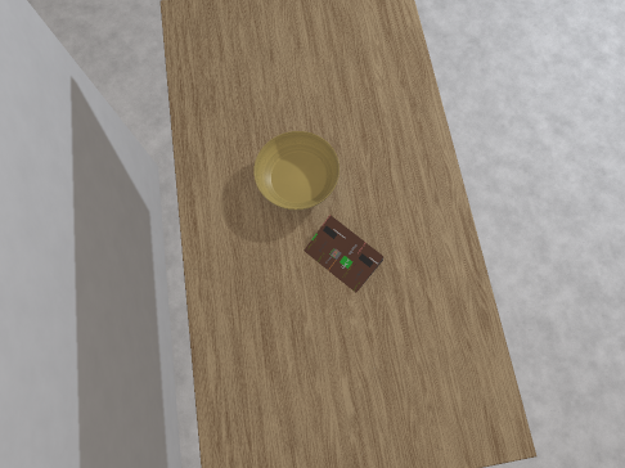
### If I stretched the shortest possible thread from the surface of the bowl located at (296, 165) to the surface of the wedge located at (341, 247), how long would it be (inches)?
1

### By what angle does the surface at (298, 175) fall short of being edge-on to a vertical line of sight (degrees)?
90

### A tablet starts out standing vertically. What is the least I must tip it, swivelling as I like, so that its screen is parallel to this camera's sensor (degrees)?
71

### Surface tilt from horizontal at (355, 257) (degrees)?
22

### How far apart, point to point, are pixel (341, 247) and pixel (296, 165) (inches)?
8

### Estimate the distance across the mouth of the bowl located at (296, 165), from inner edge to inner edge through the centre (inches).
6

